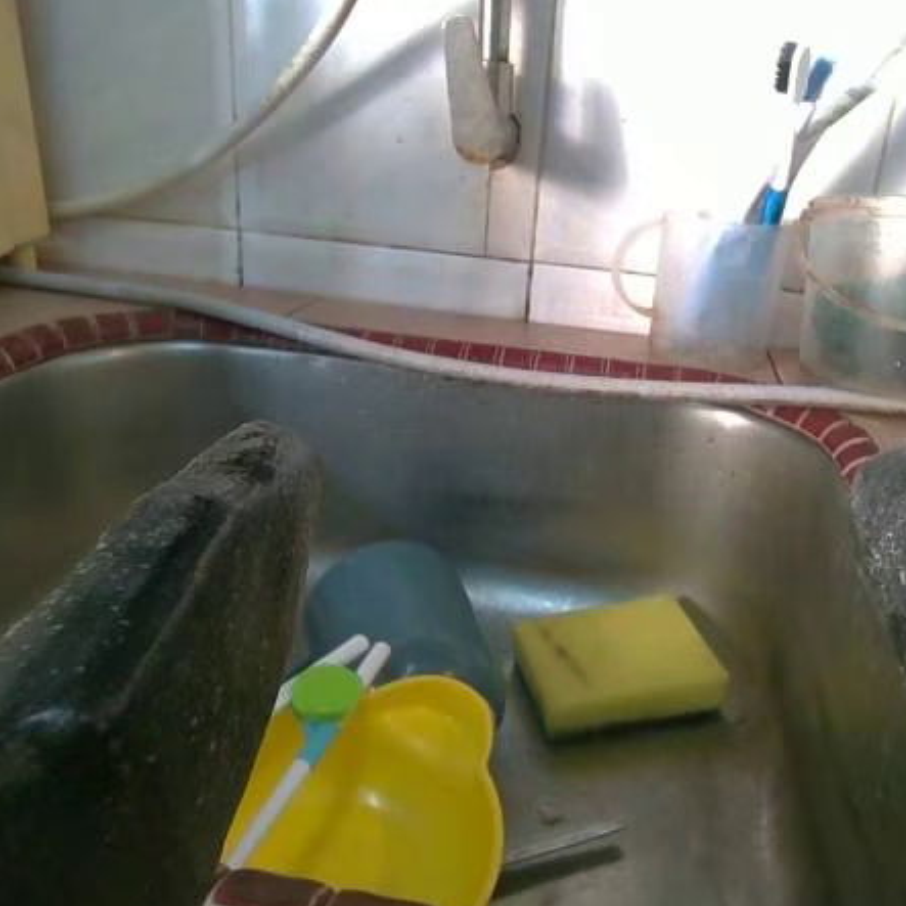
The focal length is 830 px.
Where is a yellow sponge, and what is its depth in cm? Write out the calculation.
Position in the image: (632, 661)
Opposite edges: (526, 680), (708, 648)
Size in pixels = sqrt((708 - 526)^2 + (680 - 648)^2) = 185 px
Real size: about 9.4 cm
Depth = focal length * real size / size in pixels = 830 * 9.4 / 185 = 42.2 cm
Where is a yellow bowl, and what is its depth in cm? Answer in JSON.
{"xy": [395, 817], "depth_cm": 28.5}
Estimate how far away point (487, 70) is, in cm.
40.7
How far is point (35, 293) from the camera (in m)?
0.47
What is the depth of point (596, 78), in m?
0.46
